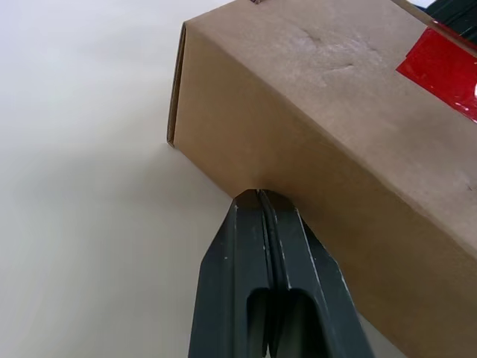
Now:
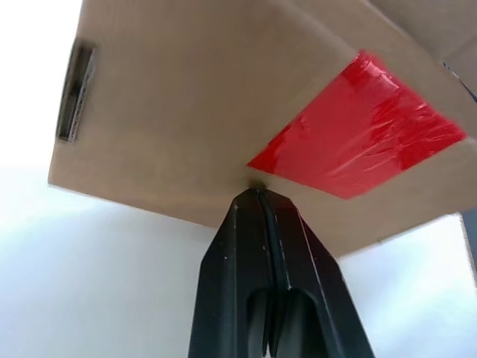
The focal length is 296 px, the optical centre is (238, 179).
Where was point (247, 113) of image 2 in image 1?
moved
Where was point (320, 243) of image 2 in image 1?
on the gripper
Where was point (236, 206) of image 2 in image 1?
on the gripper
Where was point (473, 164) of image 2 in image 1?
out of view
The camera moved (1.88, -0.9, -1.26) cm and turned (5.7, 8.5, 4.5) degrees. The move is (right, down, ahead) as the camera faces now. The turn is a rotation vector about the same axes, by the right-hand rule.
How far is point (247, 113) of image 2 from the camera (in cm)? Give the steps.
In image 1: it moved, so can't triangulate
Depth by eye ≈ 6.9 cm
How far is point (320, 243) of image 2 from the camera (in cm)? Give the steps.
In image 1: it moves with the camera, so can't triangulate
Depth by eye ≈ 6.7 cm
